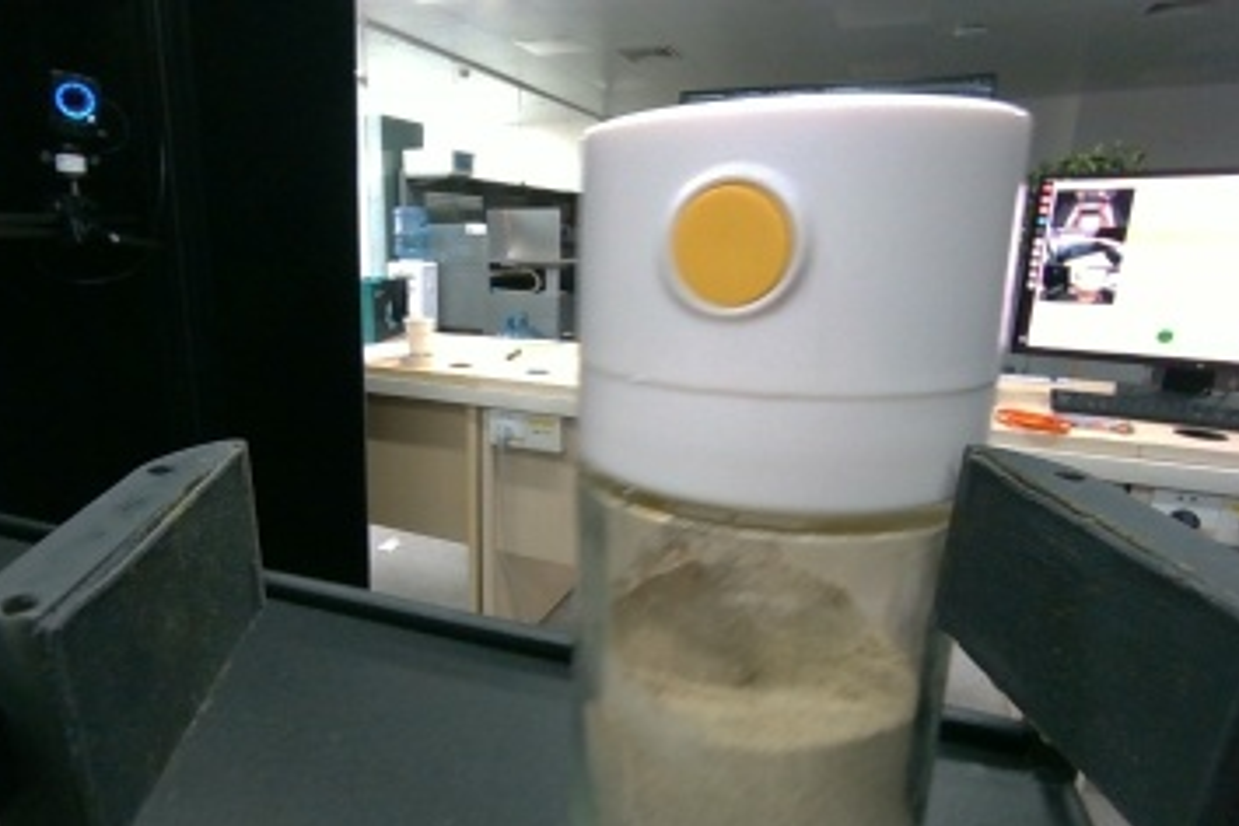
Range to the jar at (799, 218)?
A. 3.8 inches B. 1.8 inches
A

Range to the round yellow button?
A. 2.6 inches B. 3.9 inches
B

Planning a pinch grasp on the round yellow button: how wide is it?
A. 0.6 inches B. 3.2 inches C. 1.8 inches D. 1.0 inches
A

